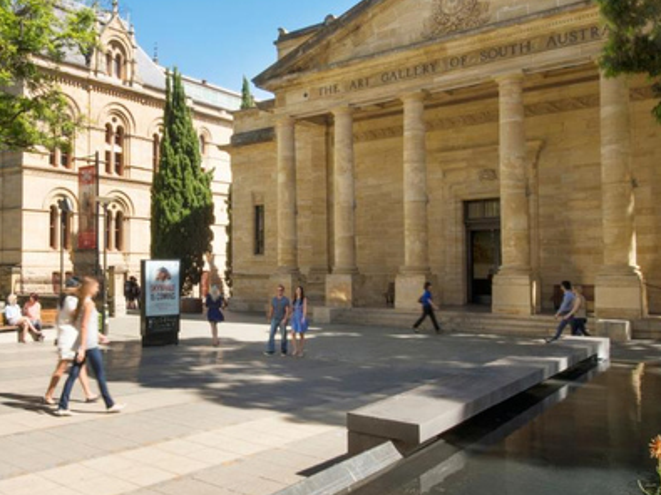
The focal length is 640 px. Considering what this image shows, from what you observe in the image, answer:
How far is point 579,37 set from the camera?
20.4m

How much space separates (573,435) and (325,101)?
1856 cm

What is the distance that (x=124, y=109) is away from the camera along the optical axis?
134ft

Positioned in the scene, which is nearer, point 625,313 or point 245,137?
point 625,313

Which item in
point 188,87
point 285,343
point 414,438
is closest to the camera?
point 414,438

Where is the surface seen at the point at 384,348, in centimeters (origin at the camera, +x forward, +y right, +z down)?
(1656, 122, 250)

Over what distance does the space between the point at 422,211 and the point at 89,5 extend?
507 inches

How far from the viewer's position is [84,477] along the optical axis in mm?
5775

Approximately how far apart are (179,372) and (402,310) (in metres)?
11.6

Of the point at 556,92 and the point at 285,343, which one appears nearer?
the point at 285,343

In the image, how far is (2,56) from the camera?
1699 centimetres

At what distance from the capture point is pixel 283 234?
83.7ft

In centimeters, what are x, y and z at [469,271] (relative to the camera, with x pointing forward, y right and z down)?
(2632, 511, 92)

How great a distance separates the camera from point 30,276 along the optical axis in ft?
115

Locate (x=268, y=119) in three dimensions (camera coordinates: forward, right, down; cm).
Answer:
(3020, -300, -601)

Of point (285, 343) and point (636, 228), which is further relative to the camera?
point (636, 228)

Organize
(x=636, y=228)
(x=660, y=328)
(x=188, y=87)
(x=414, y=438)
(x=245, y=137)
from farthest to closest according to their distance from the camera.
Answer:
(x=188, y=87)
(x=245, y=137)
(x=636, y=228)
(x=660, y=328)
(x=414, y=438)

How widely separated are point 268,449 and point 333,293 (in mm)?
17050

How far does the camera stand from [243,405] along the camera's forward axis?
369 inches

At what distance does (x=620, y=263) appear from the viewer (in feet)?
65.2

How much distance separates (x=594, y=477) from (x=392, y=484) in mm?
1952

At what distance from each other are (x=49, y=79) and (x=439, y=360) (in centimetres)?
1481

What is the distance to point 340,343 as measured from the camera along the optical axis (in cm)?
1739
